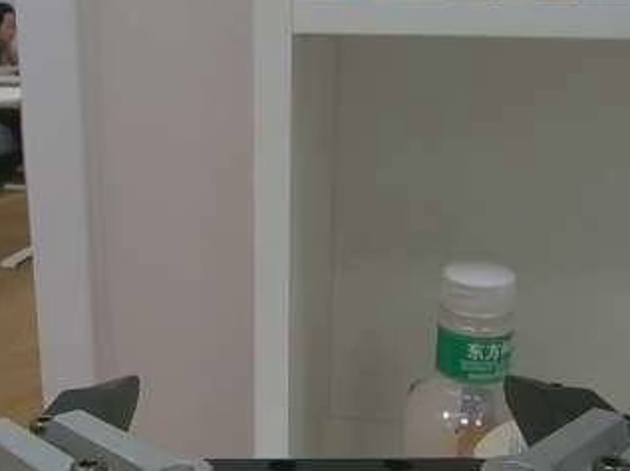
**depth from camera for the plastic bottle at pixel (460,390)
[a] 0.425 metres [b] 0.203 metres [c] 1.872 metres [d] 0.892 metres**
a

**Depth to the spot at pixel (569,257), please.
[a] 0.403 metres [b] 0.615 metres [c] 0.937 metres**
b

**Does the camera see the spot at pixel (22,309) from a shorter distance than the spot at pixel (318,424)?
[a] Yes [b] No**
b

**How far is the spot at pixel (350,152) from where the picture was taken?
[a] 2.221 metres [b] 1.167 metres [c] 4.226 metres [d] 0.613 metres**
d

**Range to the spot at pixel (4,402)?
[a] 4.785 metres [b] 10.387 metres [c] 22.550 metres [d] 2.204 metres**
d

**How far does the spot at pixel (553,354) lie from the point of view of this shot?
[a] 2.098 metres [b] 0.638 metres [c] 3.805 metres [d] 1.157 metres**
b

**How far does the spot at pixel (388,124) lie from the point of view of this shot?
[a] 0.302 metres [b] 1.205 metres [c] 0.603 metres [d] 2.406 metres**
c

